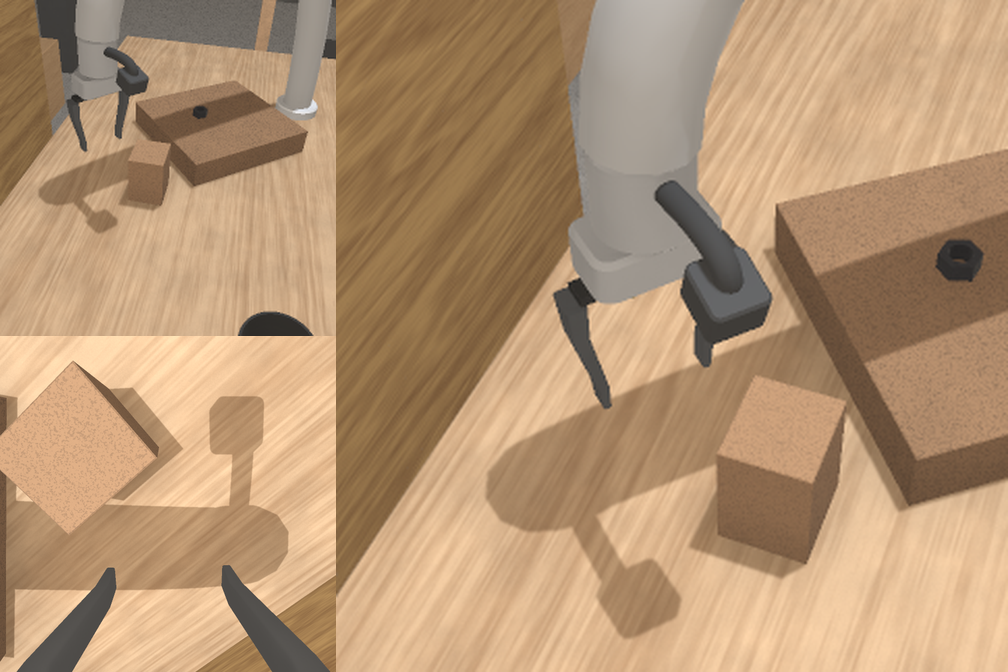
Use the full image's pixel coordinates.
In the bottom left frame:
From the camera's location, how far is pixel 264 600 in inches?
9.66

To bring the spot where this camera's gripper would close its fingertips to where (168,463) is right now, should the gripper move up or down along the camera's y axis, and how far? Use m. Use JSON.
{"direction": "up", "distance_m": 0.074}

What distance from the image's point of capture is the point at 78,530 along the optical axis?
0.729 ft

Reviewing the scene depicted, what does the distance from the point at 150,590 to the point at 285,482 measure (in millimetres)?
152

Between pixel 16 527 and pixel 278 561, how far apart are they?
0.231m

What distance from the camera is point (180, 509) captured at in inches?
8.63

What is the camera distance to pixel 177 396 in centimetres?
19.5

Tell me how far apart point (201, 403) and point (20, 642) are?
0.901ft

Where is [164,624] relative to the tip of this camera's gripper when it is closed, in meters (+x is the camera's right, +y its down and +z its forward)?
(-0.004, 0.074, 0.102)

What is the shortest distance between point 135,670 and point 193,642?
0.221ft

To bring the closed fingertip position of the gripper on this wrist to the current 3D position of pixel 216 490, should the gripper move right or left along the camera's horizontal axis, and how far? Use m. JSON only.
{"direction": "right", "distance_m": 0.040}

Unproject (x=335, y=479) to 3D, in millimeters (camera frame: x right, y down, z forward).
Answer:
(139, -20, 215)

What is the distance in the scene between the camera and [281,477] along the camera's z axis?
214 mm

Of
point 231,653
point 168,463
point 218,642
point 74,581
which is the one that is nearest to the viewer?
point 168,463

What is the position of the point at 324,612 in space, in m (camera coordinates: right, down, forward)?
(0.322, 0.224, 0.534)

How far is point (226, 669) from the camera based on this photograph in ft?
1.947

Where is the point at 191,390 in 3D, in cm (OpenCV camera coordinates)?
(1.7, -8.4, 19.4)

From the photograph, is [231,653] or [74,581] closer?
[74,581]

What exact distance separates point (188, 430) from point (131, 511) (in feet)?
0.263

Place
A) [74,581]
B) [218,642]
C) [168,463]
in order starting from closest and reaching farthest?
[168,463]
[74,581]
[218,642]

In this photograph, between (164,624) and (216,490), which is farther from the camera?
(164,624)

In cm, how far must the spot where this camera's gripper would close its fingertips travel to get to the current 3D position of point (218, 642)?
15.3

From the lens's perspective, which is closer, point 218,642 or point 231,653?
point 218,642

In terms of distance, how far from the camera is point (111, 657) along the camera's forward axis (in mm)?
260

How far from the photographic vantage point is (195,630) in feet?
0.830

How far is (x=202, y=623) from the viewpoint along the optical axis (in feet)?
0.824

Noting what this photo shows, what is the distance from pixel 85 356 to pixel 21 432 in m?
0.098
